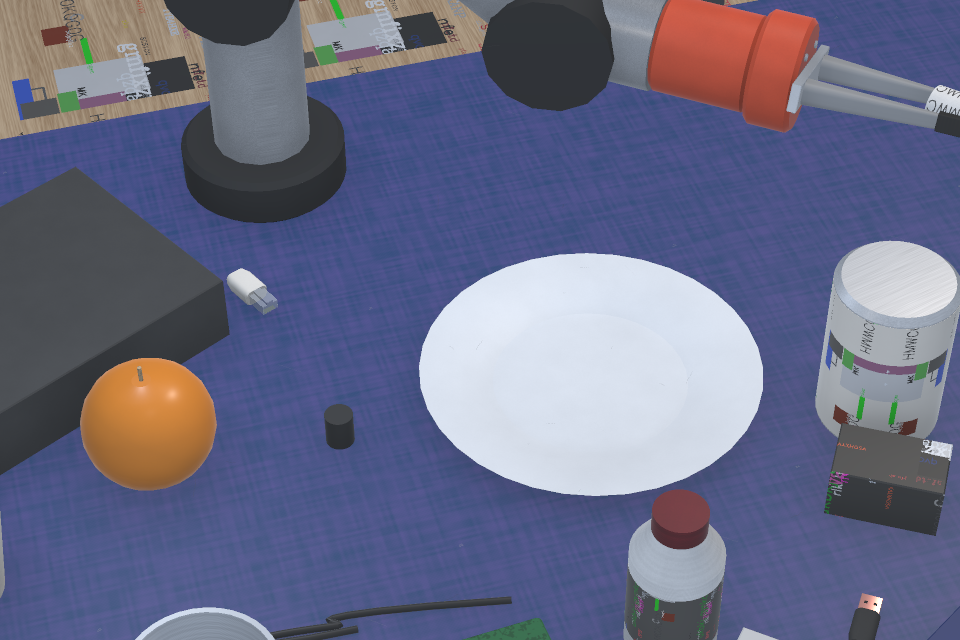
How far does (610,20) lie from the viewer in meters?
1.310

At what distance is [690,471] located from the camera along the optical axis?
1.208 metres

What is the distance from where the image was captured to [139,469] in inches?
46.44

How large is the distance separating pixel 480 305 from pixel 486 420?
9.9 cm

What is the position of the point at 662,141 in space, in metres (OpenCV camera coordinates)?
(0.129, -0.126, 1.457)

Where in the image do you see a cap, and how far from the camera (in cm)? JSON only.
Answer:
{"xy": [339, 426], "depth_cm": 122.9}

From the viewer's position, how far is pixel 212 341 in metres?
1.307

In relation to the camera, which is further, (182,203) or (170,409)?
(182,203)

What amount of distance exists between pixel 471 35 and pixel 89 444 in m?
2.025

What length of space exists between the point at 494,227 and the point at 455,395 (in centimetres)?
17.2

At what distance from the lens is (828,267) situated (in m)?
1.359

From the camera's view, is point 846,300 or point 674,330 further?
point 674,330

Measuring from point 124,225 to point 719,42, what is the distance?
395 millimetres

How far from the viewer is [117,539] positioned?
1.194 metres

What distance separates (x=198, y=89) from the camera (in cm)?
304.5

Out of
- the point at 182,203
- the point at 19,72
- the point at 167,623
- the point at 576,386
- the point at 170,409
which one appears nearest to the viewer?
the point at 167,623

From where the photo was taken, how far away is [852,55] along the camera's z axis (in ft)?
5.016

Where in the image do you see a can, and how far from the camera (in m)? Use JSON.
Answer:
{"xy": [888, 339], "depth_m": 1.171}

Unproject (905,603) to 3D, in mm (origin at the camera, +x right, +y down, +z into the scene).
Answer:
(238, 159, 1155)
